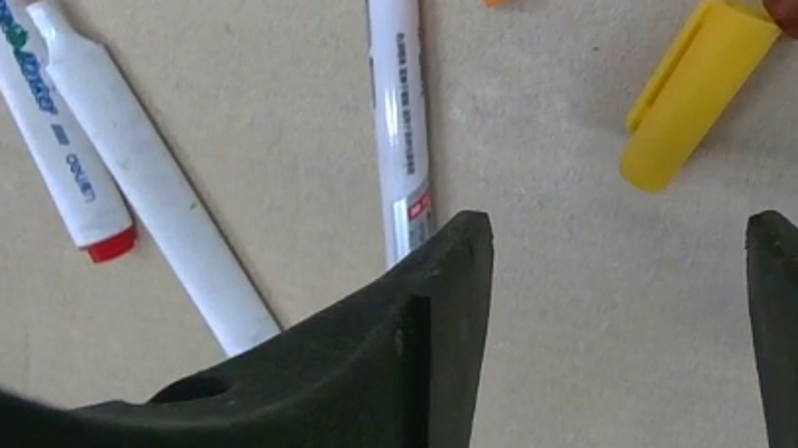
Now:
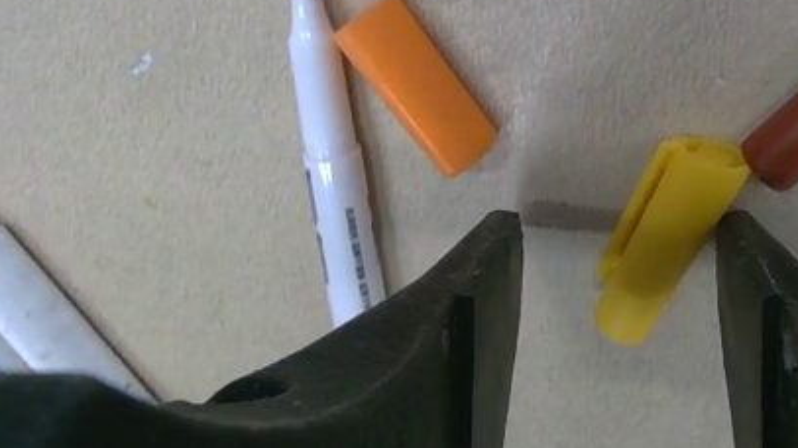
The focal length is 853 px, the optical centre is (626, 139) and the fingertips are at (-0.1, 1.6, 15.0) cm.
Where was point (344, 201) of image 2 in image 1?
[397, 26]
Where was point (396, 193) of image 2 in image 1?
[444, 30]
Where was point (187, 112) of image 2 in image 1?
out of view
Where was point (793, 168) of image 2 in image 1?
out of view
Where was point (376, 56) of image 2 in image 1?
out of view
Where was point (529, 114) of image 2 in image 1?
out of view
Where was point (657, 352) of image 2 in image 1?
[673, 207]
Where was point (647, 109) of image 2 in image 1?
out of view
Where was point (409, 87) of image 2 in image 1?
out of view
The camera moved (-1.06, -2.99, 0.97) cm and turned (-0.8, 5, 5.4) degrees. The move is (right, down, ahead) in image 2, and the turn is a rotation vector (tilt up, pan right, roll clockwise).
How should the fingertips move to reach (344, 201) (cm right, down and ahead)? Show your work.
In image 1: (397, 26)
Lens distortion: small
Without the rotation = (397, 26) rotated by (0.8, -5, -5.4) degrees = (304, 37)
Disparity in y = 37 - 201 = -164 px
Pixels from centre = 37 - 139 = -102 px
Depth = (focal length × move down - pixels from centre × move ahead) / disparity = (853 × (-2.99) - (-102) × 0.97) / (-164) = (-2550.47 - (-98.94)) / (-164) = -2451.53 / (-164) = 14.9 cm
Right of the camera = (x - centre x) × depth / focal length = (344 - 626) × 14.9 / 853 = -4.9 cm
Down from the camera = (y - centre y) × depth / focal length = (201 - 139) × 14.9 / 853 = 1.1 cm
Offset = (right, down, depth) - fingertips = (-4.9, 1.1, 14.9) - (-0.1, 1.6, 15.0) = (-4.8, -0.5, -0.1) cm
Between the fingers? maybe
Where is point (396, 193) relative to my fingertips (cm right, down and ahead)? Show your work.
In image 1: (444, 30)
Lens distortion: small
Without the rotation = (444, 30) rotated by (0.8, -5, -5.4) degrees = (354, 37)
Disparity in y = 37 - 193 = -156 px
Pixels from centre = 37 - 139 = -102 px
Depth = (focal length × move down - pixels from centre × move ahead) / disparity = (853 × (-2.99) - (-102) × 0.97) / (-156) = (-2550.47 - (-98.94)) / (-156) = -2451.53 / (-156) = 15.7 cm
Right of the camera = (x - centre x) × depth / focal length = (396 - 626) × 15.7 / 853 = -4.2 cm
Down from the camera = (y - centre y) × depth / focal length = (193 - 139) × 15.7 / 853 = 1.0 cm
Offset = (right, down, depth) - fingertips = (-4.2, 1.0, 15.7) - (-0.1, 1.6, 15.0) = (-4.1, -0.6, 0.7) cm
Between the fingers? maybe
